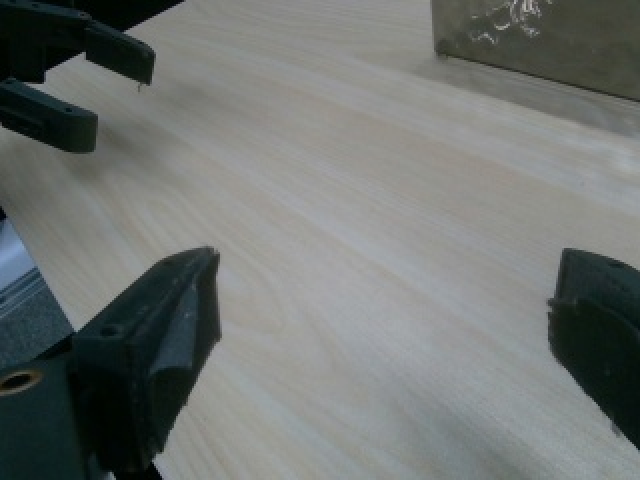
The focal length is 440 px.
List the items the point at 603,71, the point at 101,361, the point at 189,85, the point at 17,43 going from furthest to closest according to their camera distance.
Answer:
1. the point at 189,85
2. the point at 17,43
3. the point at 603,71
4. the point at 101,361

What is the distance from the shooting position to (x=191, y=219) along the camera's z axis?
0.235 metres

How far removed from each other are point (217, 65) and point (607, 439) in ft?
1.156

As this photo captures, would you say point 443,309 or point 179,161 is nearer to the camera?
point 443,309

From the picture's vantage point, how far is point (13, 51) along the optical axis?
258mm

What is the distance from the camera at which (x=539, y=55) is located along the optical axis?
0.749 ft

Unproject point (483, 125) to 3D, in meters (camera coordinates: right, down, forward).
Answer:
(0.087, -0.062, 0.228)

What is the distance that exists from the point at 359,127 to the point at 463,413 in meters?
0.171

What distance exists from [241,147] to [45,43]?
12.8cm

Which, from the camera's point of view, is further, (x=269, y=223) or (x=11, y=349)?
(x=11, y=349)

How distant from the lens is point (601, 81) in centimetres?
21.2

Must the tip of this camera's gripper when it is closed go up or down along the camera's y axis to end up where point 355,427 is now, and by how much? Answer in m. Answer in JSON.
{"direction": "down", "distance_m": 0.055}

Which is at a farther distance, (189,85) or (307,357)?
(189,85)

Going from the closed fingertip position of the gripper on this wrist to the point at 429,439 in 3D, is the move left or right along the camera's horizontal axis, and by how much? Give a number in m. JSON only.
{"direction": "right", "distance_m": 0.019}

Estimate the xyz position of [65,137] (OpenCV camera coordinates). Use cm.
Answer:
(-12.4, -5.0, 21.7)

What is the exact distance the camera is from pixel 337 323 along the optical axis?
0.170m

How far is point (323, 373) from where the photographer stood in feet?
0.516

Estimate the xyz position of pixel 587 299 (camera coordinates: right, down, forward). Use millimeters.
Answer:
(53, 12, 82)

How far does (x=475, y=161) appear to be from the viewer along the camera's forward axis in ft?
0.692

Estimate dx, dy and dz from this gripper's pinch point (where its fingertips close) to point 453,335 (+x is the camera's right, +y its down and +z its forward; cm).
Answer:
(3.3, 2.8, 4.3)

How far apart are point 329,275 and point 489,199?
0.263 ft

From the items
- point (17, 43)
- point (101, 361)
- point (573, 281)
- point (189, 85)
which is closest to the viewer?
point (101, 361)

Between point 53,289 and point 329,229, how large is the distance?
0.464ft

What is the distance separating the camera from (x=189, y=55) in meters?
0.385

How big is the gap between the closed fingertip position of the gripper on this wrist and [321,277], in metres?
0.077

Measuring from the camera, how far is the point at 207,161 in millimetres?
268

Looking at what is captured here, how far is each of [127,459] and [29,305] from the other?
129.2 centimetres
